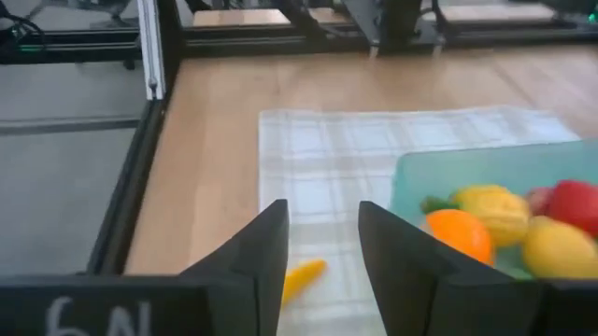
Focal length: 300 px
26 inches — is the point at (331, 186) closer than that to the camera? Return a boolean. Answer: true
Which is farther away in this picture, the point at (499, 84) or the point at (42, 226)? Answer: the point at (42, 226)
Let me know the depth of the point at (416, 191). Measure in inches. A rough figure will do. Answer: 10 inches
